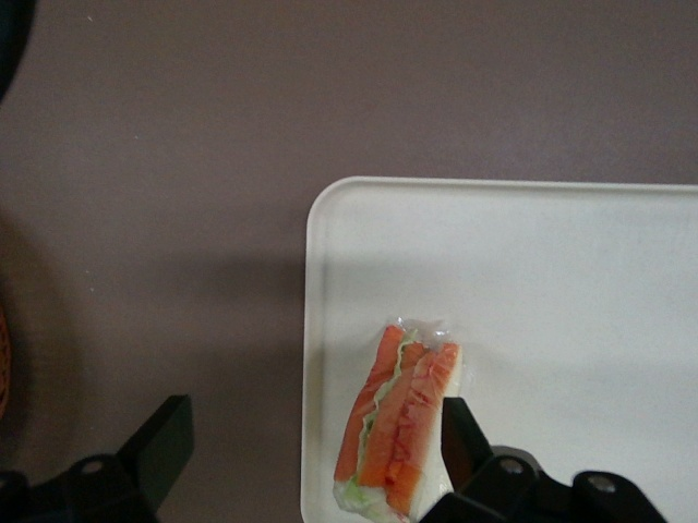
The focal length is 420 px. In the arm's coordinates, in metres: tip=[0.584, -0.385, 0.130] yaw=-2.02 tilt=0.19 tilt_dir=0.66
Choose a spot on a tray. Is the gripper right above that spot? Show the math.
Tray: pixel (544, 283)
Going straight down, the gripper lands at: (365, 327)
Offset right in the picture ≈ 0.116 m
Offset up in the picture ≈ 0.033 m
Picture right, in the arm's axes = (cos(yaw), sin(yaw)) = (cos(-2.02), sin(-2.02)) = (-0.434, -0.901)
Picture up, in the arm's axes = (-sin(yaw), cos(yaw)) = (0.901, -0.434)
Move = offset right * picture right + offset up * picture up = 0.116 * (-0.434, -0.901) + 0.033 * (0.901, -0.434) = (-0.021, -0.119) m
Target = tip + move = (0.584, -0.385) + (-0.021, -0.119) = (0.563, -0.504) m
Distance to move = sqrt((-0.021)^2 + (-0.119)^2) = 0.121 m
Lined up (within 0.02 m)? 0.121 >= 0.02, so no
